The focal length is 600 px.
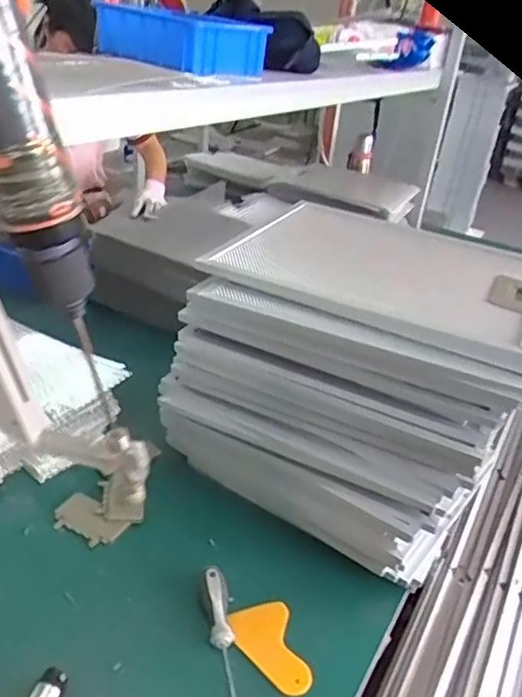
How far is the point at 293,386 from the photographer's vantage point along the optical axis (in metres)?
0.612

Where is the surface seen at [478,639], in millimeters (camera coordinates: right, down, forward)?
(335, 448, 913)

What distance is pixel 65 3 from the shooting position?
1.540 meters

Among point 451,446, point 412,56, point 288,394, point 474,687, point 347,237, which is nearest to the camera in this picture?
point 451,446

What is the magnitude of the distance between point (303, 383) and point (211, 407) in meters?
0.127

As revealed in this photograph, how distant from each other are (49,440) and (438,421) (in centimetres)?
35.3

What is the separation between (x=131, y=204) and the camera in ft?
5.194

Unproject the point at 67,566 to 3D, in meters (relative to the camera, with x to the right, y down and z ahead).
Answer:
(-0.214, 0.242, 0.669)

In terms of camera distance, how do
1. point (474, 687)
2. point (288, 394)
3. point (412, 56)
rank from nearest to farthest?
point (288, 394) < point (474, 687) < point (412, 56)

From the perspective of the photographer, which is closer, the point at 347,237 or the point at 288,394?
the point at 288,394

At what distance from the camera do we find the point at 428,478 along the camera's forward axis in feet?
1.905

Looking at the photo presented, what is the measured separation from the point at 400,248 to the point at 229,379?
261mm

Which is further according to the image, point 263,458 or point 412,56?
point 412,56

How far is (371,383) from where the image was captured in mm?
570

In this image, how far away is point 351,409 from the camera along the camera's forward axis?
58.3cm

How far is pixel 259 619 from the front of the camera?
2.057 ft

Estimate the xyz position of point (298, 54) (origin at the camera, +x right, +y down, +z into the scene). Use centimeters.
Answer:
(6.4, -50.0, 102.6)

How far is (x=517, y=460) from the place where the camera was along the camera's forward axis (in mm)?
1010

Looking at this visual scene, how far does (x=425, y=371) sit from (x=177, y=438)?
1.245 feet

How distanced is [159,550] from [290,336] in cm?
30.9

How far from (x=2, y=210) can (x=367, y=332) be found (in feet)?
1.223

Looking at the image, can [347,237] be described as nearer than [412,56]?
Yes

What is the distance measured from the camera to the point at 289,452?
646 mm
